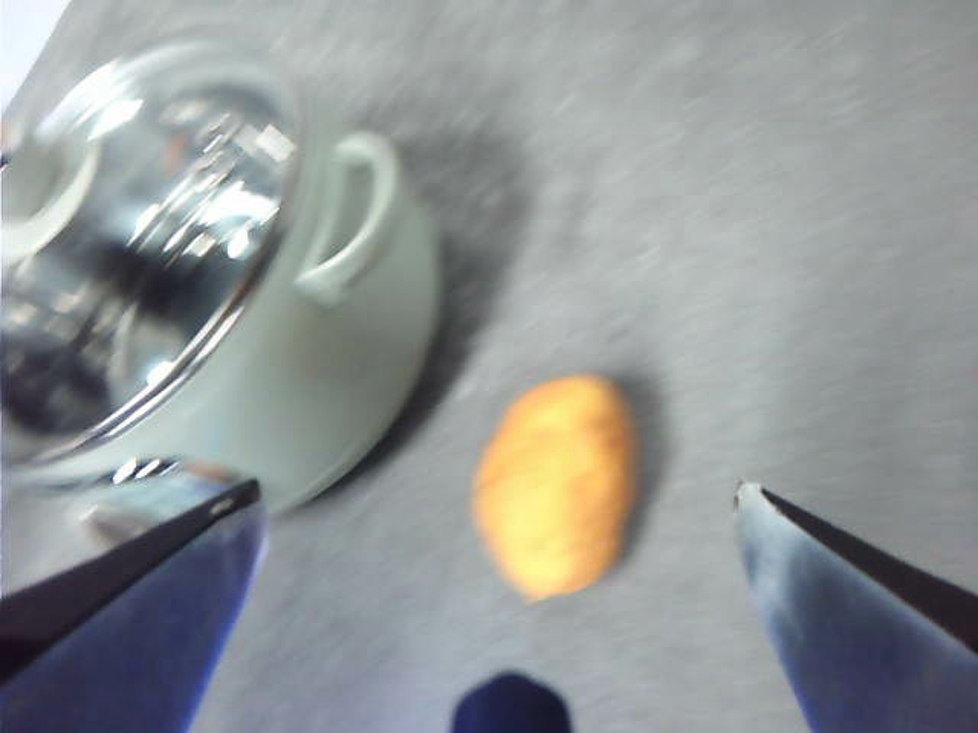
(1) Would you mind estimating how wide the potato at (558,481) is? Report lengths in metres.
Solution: about 0.069 metres
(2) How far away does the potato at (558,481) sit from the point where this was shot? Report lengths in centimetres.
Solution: about 27.3 centimetres
